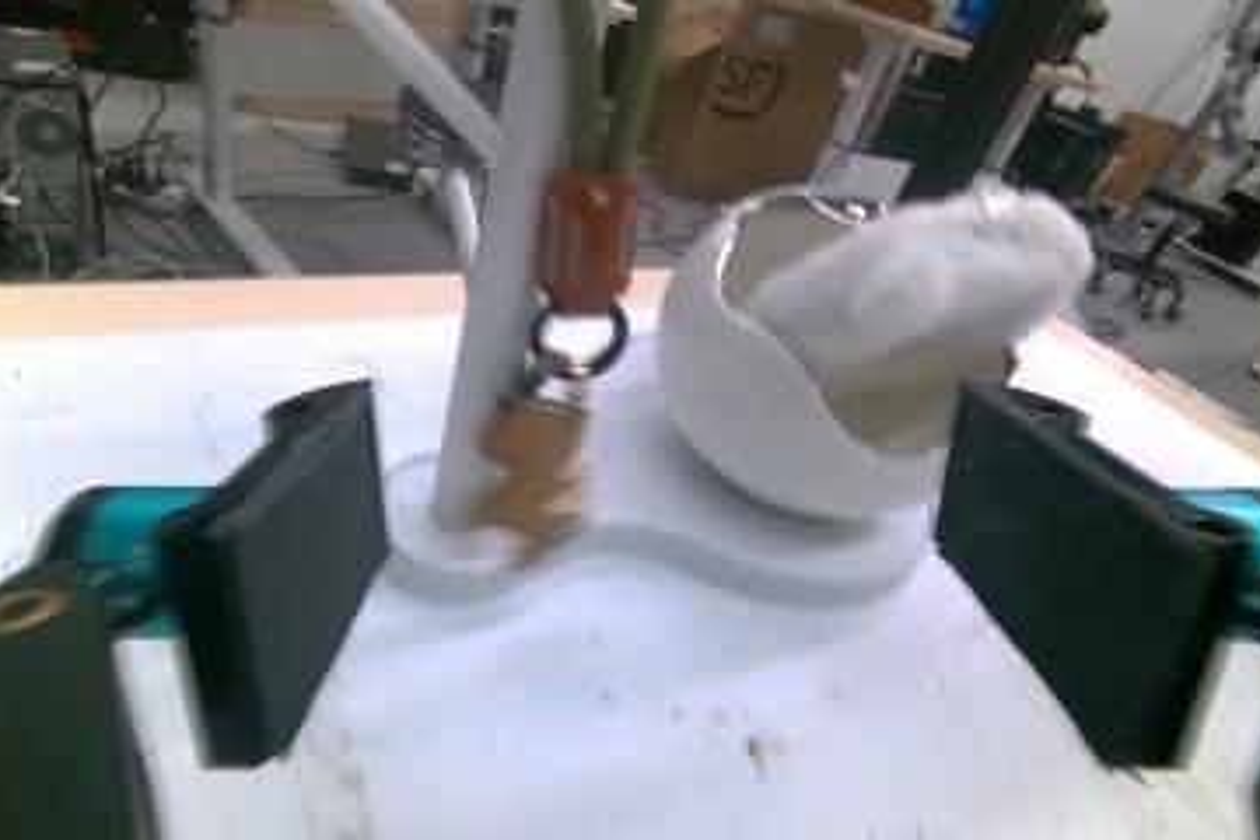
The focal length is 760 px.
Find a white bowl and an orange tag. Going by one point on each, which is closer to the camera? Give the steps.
White bowl: pixel (834, 463), depth ≈ 25.2 cm
Orange tag: pixel (593, 201), depth ≈ 17.1 cm
Depths: 17.1 < 25.2
Closer: orange tag
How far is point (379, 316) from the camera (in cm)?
36.3
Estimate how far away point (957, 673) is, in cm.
27.4
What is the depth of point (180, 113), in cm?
205.5
